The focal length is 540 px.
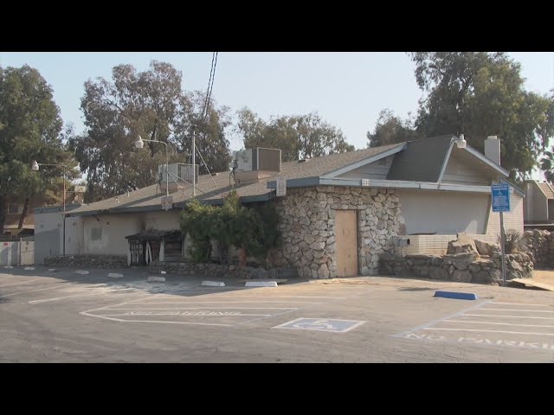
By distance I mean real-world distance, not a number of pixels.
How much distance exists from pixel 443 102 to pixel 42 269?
29.7m

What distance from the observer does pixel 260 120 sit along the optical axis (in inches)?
2069

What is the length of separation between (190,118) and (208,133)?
3038 millimetres

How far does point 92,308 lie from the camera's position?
13633mm

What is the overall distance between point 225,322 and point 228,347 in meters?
2.61

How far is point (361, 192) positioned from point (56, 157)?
37609 mm

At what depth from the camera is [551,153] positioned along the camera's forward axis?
4959 centimetres

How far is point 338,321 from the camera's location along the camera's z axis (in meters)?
10.6

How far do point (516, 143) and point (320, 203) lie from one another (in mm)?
23018

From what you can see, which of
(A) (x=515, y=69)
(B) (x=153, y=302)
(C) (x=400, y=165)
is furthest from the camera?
(A) (x=515, y=69)

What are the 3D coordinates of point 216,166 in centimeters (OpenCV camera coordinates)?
(-607, -415, 5419)

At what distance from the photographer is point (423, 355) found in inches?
296

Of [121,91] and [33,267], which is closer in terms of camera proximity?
[33,267]

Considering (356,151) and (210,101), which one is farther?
(210,101)

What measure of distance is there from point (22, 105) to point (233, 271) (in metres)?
36.6

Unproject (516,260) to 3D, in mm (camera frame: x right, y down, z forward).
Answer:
(7880, 1753, 17672)

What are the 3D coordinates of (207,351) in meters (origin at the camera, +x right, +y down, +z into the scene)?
(-1.04, 2.16, 8.05)

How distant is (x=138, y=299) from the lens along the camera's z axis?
1523 centimetres

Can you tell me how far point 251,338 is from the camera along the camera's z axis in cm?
903

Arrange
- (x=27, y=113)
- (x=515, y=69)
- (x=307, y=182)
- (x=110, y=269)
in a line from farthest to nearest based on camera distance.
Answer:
(x=27, y=113), (x=515, y=69), (x=110, y=269), (x=307, y=182)

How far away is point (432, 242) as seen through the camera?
770 inches

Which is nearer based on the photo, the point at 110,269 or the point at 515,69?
the point at 110,269

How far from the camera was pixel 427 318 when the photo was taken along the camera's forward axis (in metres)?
10.7
